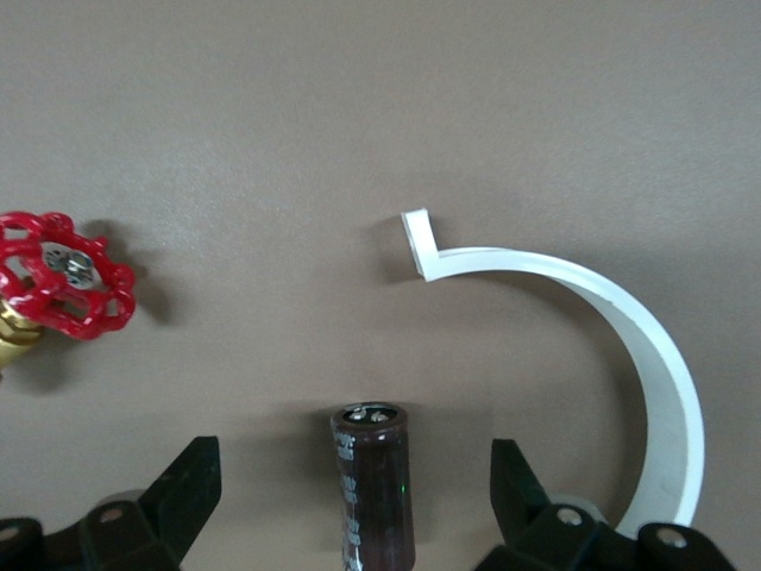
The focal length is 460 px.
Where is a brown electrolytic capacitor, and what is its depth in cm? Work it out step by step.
Pixel: (371, 488)
Edge pixels: (342, 489), (409, 485)
Size in pixels = √((409 − 342)² + (489 − 485)²) = 67 px
Actual size ≈ 2.6 cm
Depth = focal length × actual size / size in pixels = 460 × 2.6 / 67 = 17.9 cm
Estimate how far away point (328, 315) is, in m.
0.191
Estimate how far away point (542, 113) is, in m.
0.186
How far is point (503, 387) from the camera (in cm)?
19.6
